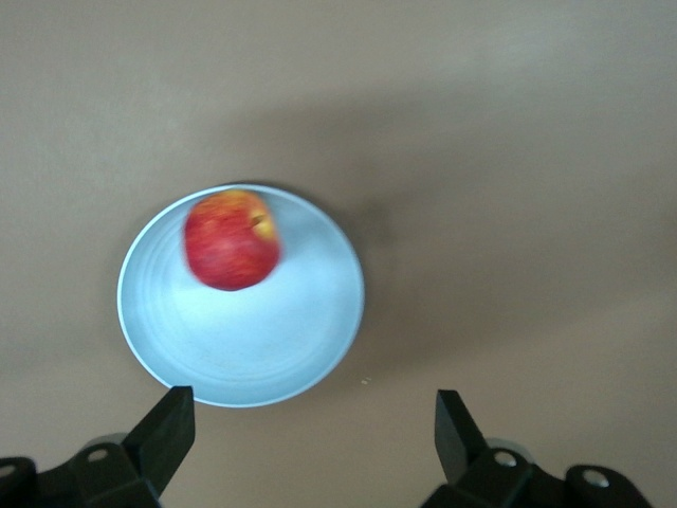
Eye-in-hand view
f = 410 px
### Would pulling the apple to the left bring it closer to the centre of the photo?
no

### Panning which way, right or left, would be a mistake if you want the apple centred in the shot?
right

